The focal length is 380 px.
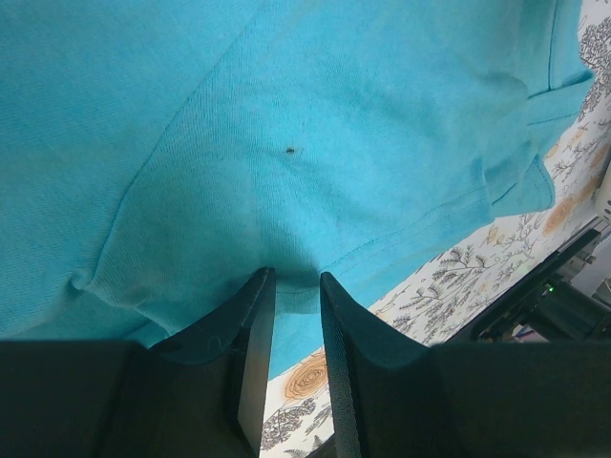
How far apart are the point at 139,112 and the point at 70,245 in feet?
0.114

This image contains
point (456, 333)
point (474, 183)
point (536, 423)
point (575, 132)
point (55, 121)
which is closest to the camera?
point (536, 423)

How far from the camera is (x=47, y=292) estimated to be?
3.34 inches

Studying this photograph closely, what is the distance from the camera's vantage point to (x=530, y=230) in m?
0.307

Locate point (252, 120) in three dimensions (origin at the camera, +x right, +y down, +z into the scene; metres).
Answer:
(-0.013, -0.031, 0.104)

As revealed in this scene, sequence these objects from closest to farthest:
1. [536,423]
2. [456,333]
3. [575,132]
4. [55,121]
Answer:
[536,423], [55,121], [575,132], [456,333]

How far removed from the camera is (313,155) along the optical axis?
124 mm

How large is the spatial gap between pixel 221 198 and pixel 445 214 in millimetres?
128

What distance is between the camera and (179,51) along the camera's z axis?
82 mm

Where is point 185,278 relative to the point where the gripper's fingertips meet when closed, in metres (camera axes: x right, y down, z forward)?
(-0.034, -0.004, -0.031)

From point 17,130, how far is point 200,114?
0.038 m

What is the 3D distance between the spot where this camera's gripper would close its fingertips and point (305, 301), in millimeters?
19

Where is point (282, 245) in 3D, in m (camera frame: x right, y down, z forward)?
(-0.006, 0.005, 0.139)

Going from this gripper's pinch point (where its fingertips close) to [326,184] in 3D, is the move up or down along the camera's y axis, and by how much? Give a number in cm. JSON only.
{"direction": "up", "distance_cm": 3.5}

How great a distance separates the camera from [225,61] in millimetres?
89

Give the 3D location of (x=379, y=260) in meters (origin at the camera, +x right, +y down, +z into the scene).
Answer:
(0.038, 0.013, 0.176)

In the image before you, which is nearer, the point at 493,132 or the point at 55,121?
the point at 55,121

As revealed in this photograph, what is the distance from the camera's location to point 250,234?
0.419ft

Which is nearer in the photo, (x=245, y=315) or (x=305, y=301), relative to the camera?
(x=245, y=315)

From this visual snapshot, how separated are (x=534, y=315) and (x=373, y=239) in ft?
1.059

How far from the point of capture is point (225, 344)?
7.5 centimetres

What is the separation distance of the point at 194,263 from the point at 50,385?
88 millimetres

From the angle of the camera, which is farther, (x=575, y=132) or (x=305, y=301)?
(x=575, y=132)

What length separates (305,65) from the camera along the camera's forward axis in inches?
4.16

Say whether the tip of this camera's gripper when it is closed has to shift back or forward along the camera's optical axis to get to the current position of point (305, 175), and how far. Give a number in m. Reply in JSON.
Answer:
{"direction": "back", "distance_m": 0.022}

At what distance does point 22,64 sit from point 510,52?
7.00 inches

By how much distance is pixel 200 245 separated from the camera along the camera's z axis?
0.381 ft
